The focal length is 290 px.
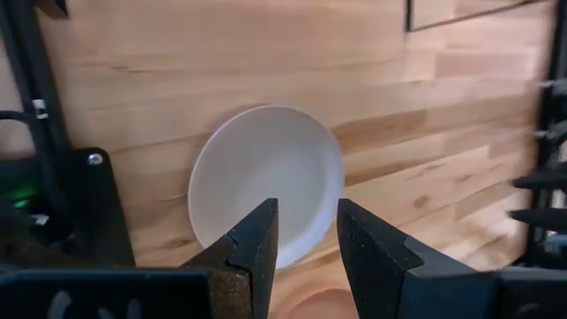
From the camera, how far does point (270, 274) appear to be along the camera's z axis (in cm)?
8.4

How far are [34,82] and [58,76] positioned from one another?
0.063 ft

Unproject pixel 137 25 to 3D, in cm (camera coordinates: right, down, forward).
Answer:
(-12.6, -11.7, 24.3)

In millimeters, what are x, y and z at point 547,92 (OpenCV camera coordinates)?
(573, -152, 619)

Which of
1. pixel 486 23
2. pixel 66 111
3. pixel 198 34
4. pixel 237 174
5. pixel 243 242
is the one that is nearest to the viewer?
pixel 243 242

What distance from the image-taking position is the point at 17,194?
209 millimetres

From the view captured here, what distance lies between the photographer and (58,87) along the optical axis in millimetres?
225

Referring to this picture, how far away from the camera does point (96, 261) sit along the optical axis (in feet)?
0.775

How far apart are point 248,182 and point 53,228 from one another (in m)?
0.173

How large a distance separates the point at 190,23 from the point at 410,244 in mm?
269

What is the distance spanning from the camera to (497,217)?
2.033ft

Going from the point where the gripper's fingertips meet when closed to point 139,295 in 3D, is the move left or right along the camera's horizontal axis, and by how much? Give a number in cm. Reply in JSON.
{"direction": "left", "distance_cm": 2.8}

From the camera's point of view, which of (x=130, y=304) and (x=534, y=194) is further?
(x=534, y=194)

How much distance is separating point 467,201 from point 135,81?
1.919 ft

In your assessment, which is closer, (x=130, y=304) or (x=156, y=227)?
(x=130, y=304)

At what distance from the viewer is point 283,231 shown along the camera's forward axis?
0.353m

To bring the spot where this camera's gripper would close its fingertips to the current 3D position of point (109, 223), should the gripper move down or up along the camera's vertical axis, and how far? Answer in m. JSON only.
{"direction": "down", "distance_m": 0.032}

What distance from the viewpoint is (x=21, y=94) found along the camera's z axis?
0.205 m

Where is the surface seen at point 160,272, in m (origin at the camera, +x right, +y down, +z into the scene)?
(-0.015, 0.014, 0.035)

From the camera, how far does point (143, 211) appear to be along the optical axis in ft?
0.892

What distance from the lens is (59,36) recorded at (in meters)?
0.220

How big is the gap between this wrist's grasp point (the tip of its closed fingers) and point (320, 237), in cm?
26.3

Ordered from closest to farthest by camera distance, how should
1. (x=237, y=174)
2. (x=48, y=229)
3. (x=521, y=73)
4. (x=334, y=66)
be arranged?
(x=48, y=229) → (x=237, y=174) → (x=334, y=66) → (x=521, y=73)

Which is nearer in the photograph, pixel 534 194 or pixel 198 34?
pixel 198 34

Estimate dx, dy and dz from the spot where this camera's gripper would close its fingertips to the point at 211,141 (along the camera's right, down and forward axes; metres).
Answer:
(-0.085, -0.040, 0.180)

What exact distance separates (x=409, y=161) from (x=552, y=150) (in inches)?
17.41

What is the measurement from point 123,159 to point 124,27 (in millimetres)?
112
